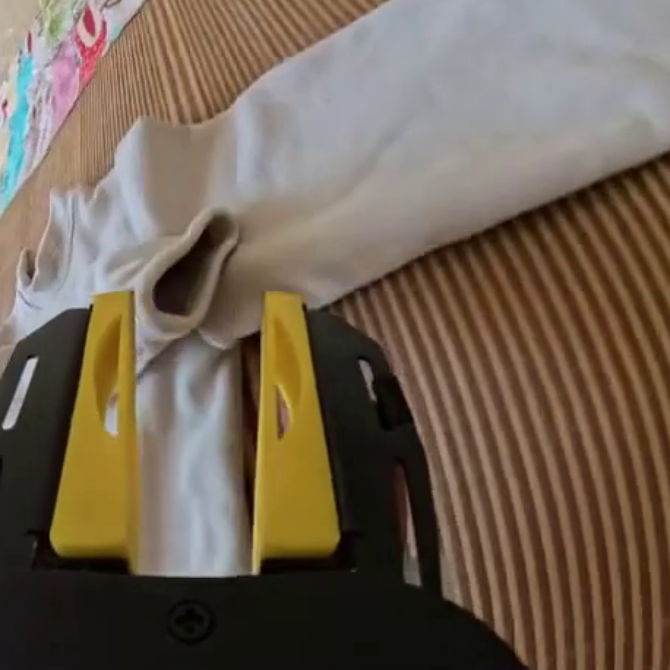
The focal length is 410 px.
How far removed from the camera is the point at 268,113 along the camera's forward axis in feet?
0.874

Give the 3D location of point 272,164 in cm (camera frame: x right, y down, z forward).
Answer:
(-3.8, -11.6, 26.4)

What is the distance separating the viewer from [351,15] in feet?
0.804

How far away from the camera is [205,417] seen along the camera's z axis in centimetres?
27.7

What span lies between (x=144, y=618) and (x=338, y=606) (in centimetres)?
2.6

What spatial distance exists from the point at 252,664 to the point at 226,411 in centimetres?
23.7

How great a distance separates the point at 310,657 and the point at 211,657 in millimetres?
13

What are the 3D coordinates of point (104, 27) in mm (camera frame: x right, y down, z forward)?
(-366, -559, 520)

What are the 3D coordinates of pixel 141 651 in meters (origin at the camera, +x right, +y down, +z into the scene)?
(-0.021, 0.041, 0.039)

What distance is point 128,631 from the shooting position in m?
0.041

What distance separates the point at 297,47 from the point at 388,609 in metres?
0.333

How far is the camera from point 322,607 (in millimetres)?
51

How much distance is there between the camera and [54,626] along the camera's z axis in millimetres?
37

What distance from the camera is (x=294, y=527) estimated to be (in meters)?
0.067

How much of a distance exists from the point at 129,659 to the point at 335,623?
2.7 cm

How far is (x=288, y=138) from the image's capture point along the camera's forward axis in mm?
259

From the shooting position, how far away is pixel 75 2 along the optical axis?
593mm
